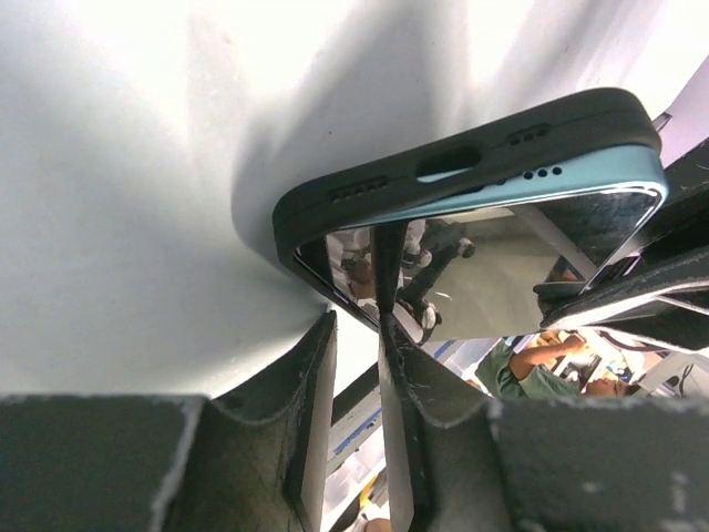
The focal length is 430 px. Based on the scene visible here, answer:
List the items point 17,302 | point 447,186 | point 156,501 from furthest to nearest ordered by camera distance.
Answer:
point 447,186, point 17,302, point 156,501

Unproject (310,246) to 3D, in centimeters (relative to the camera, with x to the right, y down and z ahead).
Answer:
(-1.1, -0.5, 9.6)

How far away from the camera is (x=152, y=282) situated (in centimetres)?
7.9

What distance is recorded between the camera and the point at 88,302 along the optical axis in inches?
2.78

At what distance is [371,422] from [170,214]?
294 mm

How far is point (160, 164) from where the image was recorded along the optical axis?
0.065 meters

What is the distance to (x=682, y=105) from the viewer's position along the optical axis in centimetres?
60.4

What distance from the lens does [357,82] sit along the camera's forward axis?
86 millimetres

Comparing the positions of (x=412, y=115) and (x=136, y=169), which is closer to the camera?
(x=136, y=169)

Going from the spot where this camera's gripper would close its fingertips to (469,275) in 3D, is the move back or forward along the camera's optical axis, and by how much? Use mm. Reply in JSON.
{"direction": "back", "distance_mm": 22}

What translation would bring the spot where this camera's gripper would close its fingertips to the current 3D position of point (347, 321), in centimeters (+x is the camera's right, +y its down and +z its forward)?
(-0.2, 0.3, 2.0)

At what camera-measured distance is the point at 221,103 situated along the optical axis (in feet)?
0.215

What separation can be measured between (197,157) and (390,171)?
1.59 inches

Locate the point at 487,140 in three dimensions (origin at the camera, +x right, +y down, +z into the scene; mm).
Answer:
(26, -26, 88)

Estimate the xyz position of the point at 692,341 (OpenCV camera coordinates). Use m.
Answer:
(0.133, 0.029, 0.171)

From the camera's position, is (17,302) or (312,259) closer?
(17,302)

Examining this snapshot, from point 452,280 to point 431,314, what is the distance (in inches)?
1.02

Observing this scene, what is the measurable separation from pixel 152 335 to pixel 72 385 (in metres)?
0.016

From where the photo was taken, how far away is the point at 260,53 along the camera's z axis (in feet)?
0.214

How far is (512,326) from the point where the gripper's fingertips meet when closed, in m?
0.064

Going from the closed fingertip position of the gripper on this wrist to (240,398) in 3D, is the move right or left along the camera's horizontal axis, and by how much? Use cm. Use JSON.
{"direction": "left", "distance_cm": 1.9}

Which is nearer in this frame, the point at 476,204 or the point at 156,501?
the point at 156,501

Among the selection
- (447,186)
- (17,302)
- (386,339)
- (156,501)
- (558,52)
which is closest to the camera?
(156,501)

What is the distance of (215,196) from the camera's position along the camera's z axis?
3.04 inches

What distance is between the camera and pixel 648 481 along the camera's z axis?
0.031m

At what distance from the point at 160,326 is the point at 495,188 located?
7.4cm

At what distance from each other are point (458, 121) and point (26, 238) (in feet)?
0.365
